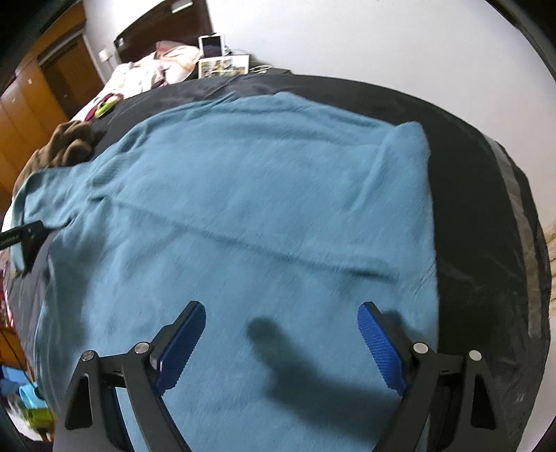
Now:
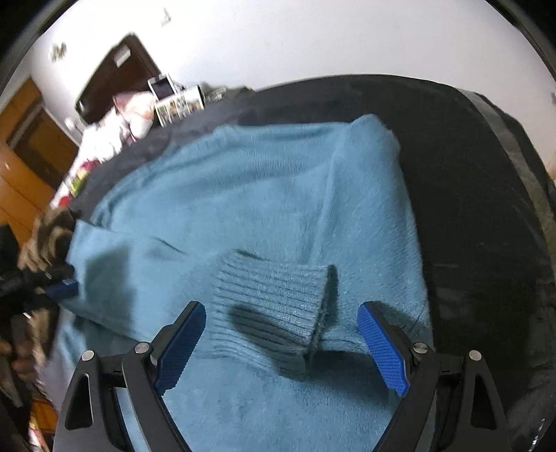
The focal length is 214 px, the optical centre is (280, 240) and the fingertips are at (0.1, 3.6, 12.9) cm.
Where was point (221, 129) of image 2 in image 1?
[284, 93]
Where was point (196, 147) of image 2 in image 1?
[255, 100]
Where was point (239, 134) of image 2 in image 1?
[300, 102]
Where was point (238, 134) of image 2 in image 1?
[300, 102]
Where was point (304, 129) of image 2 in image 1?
[358, 118]
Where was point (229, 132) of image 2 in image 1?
[291, 98]
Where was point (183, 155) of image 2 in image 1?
[239, 103]
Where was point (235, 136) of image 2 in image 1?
[297, 102]
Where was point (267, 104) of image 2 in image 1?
[321, 89]
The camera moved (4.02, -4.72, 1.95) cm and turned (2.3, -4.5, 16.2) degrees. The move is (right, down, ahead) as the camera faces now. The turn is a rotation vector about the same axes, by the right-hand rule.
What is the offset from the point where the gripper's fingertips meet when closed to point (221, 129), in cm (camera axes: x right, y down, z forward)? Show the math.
Same point in image 1: (284, 93)
Lens distortion: large, but it has little effect on this depth
Without the rotation = (284, 93) rotated by (-2.3, 4.5, -16.2) degrees = (261, 108)
Parallax in x = 261 - 221 = 40 px
Pixels from centre = 261 - 280 = -19 px
Depth = (focal length · move right - pixels from centre · move ahead) / parallax = (214 · 4.02 - (-19) · 1.95) / 40 = (860.28 - (-37.05)) / 40 = 897.33 / 40 = 22.4 cm
Right of the camera ≈ -7.0 cm
Down from the camera ≈ -13.3 cm
Offset = (right, down, depth) - fingertips = (-7.0, -13.3, 22.4) - (0.1, 3.6, 12.9) = (-7.1, -16.9, 9.5) cm
Is that point where the fingertips would close? no
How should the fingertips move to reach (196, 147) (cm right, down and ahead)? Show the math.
Same point in image 1: (255, 100)
Lens distortion: large, but it has little effect on this depth
Without the rotation = (255, 100) rotated by (-2.3, 4.5, -16.2) degrees = (237, 123)
Parallax in x = 237 - 196 = 41 px
Pixels from centre = 237 - 280 = -43 px
Depth = (focal length · move right - pixels from centre · move ahead) / parallax = (214 · 4.02 - (-43) · 1.95) / 41 = (860.28 - (-83.85)) / 41 = 944.13 / 41 = 23.0 cm
Right of the camera ≈ -10.2 cm
Down from the camera ≈ -11.4 cm
Offset = (right, down, depth) - fingertips = (-10.2, -11.4, 23.0) - (0.1, 3.6, 12.9) = (-10.3, -15.0, 10.1) cm
Is that point where the fingertips would close? no
